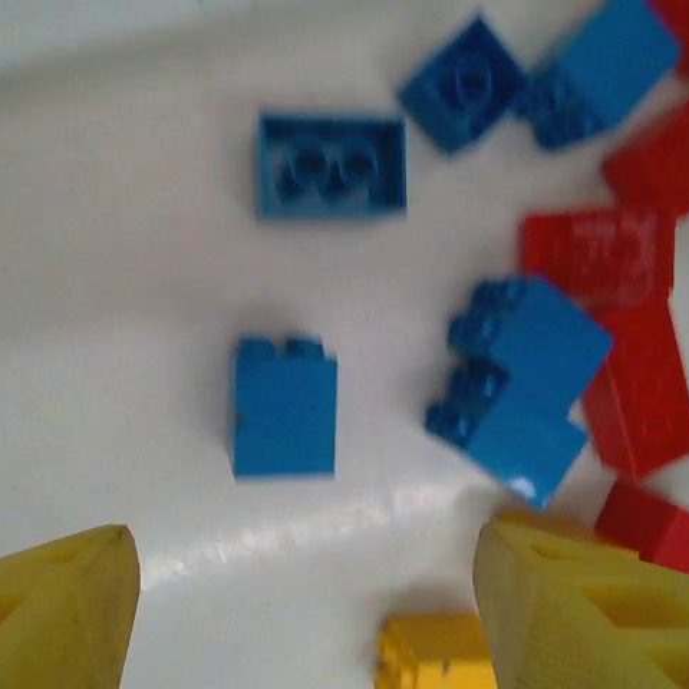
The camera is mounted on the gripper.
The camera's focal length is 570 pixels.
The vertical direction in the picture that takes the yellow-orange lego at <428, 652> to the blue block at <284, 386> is up.
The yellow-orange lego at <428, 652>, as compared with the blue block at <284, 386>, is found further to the right in the image.
